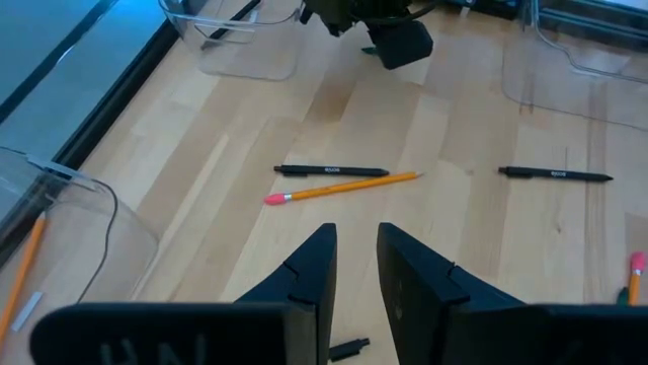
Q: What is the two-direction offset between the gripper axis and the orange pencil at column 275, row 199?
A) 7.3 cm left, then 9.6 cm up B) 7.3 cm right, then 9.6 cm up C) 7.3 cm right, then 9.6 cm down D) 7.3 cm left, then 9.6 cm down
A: D)
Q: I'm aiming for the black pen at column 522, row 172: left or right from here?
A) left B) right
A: B)
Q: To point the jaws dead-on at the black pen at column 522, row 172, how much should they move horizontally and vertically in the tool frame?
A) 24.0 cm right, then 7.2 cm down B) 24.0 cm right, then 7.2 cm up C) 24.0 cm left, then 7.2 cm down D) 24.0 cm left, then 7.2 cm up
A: A)
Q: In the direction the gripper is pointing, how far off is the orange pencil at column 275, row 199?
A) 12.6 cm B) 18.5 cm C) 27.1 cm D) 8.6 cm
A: C)
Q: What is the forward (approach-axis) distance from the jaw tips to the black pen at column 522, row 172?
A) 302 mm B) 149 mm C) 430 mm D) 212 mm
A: A)
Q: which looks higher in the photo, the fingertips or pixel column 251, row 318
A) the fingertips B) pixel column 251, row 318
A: A)
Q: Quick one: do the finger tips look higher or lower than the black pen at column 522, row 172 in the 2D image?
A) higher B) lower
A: B)
